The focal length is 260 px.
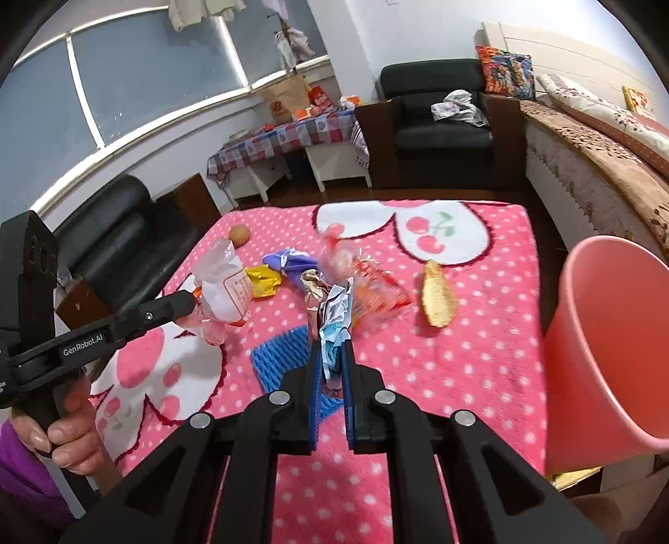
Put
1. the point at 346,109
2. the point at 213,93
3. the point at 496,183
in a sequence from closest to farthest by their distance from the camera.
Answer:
the point at 496,183 < the point at 346,109 < the point at 213,93

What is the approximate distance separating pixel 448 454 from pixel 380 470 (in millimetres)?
95

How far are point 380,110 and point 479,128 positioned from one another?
1.777 ft

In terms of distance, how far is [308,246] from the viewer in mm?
336

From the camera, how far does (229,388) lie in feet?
0.685

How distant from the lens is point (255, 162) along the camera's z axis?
1768 millimetres

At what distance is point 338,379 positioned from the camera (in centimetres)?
10.8

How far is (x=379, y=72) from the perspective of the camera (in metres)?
1.457

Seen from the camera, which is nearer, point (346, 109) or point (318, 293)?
point (318, 293)

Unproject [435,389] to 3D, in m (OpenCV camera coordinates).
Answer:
(0.073, 0.074, 0.161)

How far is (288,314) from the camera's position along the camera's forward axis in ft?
0.854

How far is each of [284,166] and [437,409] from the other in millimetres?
2312

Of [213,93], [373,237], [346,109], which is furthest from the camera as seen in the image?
[213,93]

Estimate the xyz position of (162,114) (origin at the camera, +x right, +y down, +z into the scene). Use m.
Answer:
(-1.275, -1.268, 1.289)

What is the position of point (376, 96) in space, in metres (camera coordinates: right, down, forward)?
(0.334, -1.416, 1.547)

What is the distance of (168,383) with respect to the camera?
0.228 m

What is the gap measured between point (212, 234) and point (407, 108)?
1551mm

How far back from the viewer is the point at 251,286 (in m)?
0.183

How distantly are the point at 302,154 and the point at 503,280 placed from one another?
7.083 feet

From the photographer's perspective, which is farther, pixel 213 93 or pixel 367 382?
pixel 213 93

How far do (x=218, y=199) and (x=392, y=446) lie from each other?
7.527 feet

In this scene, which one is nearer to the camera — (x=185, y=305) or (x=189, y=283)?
(x=185, y=305)

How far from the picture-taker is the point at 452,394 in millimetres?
154
